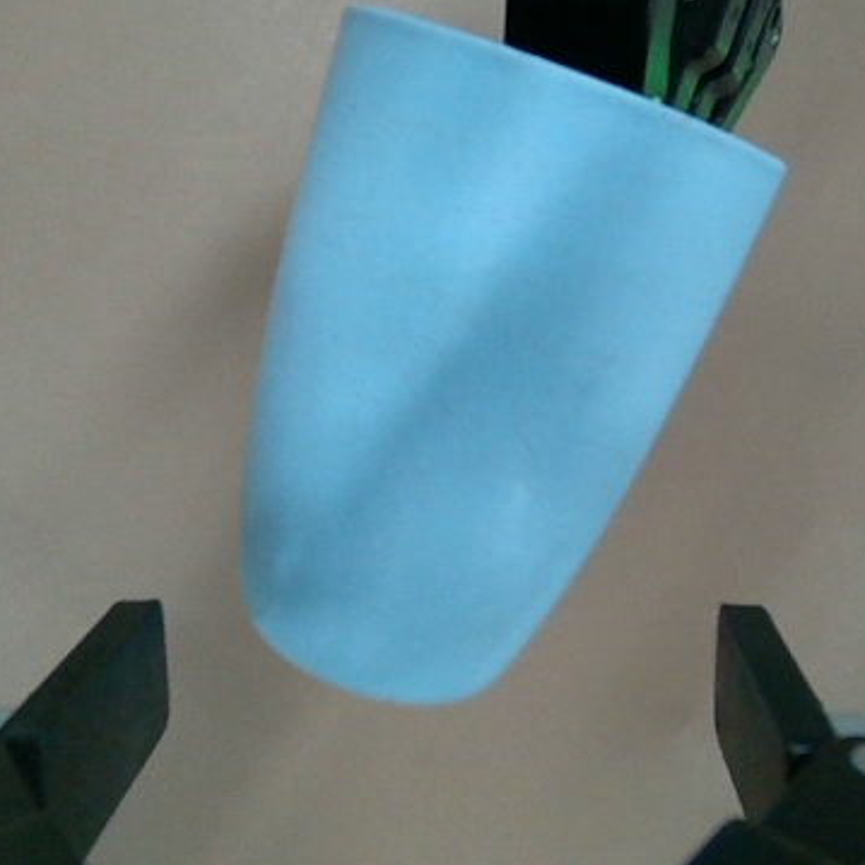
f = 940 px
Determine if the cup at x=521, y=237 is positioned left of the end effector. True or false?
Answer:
false
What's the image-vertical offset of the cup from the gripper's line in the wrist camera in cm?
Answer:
up by 7.5 centimetres
